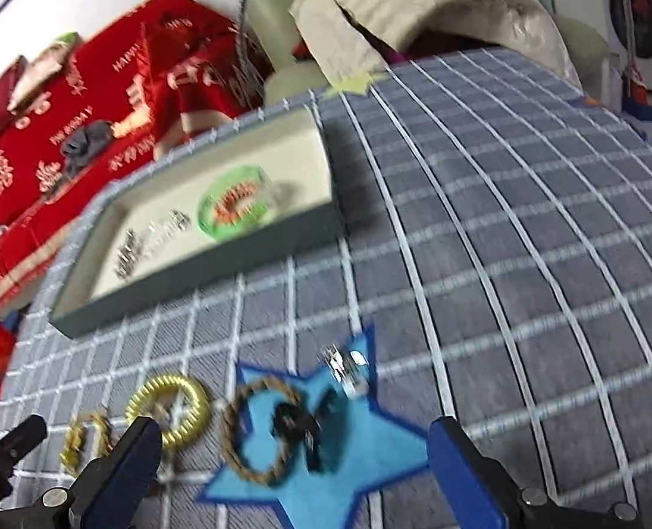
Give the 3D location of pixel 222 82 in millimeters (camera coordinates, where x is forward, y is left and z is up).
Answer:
(921, 276, 529)

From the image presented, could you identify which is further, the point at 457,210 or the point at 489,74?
the point at 489,74

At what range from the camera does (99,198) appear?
0.558 meters

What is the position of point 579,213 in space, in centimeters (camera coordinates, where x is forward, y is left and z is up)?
(20.6, -17.3, 4.2)

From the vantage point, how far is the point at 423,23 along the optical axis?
21.57 inches

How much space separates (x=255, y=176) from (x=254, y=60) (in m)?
1.354

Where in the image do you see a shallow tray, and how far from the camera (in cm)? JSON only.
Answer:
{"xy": [207, 280], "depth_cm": 26.6}

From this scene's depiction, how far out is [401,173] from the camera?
289 mm

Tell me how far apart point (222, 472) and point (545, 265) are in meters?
0.215

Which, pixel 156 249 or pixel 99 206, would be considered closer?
pixel 156 249

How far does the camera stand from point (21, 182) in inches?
58.70

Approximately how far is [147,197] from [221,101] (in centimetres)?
62.2

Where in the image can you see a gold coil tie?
[171,407]

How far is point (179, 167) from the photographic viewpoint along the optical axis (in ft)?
1.356

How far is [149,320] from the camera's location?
271mm

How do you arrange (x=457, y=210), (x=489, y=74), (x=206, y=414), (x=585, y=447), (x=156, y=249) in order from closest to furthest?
(x=585, y=447), (x=206, y=414), (x=457, y=210), (x=156, y=249), (x=489, y=74)

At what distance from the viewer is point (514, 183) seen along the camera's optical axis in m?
0.243

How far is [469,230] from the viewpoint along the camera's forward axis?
0.738 feet

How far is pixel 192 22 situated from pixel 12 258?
1308 mm

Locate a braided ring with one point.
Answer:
[263,434]
